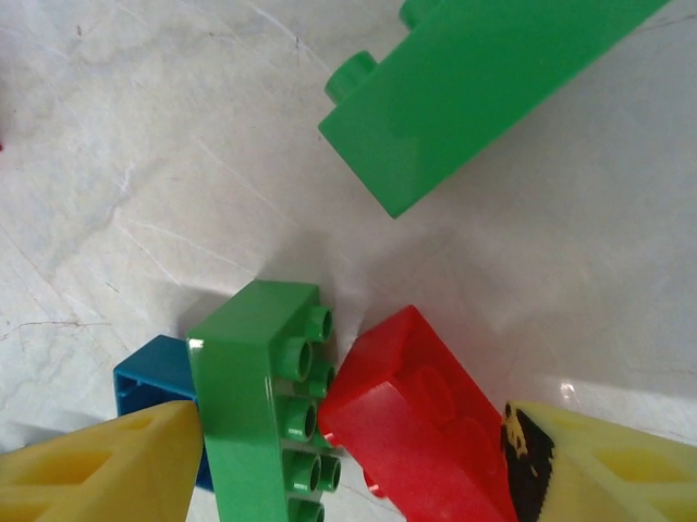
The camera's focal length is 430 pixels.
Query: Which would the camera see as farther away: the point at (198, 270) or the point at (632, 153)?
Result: the point at (198, 270)
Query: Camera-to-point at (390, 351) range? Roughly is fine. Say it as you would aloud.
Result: nine centimetres
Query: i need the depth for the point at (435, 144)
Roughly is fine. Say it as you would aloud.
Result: six centimetres
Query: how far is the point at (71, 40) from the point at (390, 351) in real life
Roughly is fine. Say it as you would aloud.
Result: eleven centimetres
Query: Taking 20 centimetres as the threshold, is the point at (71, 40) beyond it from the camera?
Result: no
